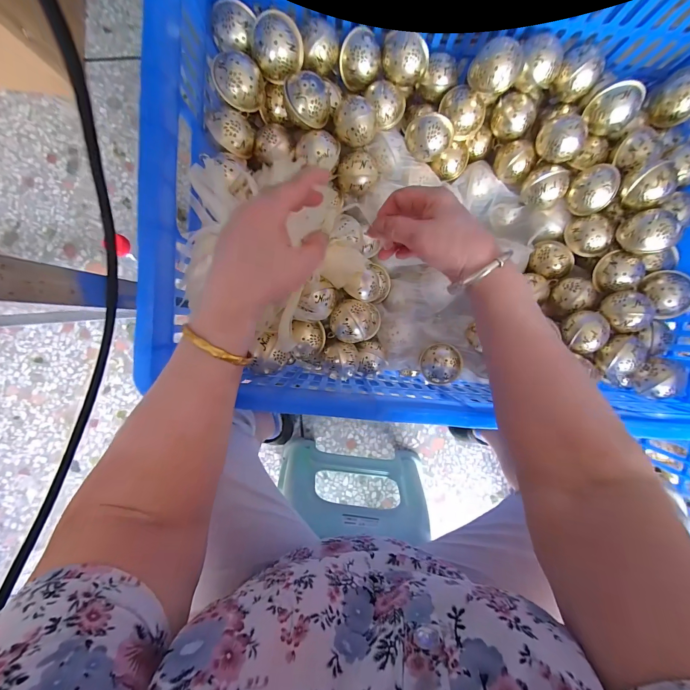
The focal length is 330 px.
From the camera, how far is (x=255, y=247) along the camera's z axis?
0.784 ft

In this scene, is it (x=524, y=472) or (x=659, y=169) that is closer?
(x=524, y=472)

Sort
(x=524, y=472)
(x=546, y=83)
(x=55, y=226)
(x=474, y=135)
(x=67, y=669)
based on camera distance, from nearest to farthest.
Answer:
(x=67, y=669) < (x=524, y=472) < (x=546, y=83) < (x=474, y=135) < (x=55, y=226)

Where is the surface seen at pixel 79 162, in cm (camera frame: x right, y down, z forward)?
(-56.0, -38.5, 68.7)

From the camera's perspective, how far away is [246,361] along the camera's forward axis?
0.259m

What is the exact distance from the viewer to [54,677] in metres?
0.131

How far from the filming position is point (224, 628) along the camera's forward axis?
170 millimetres

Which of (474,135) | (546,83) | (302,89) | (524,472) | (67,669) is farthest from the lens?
(474,135)

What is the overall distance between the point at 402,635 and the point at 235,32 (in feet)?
1.858

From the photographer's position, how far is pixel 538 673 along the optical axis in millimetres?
152

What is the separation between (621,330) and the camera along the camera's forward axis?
1.370 ft

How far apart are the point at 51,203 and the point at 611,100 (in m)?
0.991

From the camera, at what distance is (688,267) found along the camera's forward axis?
0.429 m

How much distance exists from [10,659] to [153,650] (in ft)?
0.188

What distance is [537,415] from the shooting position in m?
0.253

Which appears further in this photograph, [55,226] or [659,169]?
[55,226]

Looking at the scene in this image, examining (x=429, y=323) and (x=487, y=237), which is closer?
(x=487, y=237)

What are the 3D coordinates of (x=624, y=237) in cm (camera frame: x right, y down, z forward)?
(35.8, -13.8, 41.8)

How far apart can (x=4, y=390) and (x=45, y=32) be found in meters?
0.711

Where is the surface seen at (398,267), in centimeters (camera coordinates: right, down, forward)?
(8.2, -11.9, 50.4)

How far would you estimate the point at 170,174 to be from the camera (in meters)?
0.319

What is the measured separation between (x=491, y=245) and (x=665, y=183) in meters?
0.303

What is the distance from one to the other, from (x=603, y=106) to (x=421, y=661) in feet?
1.913
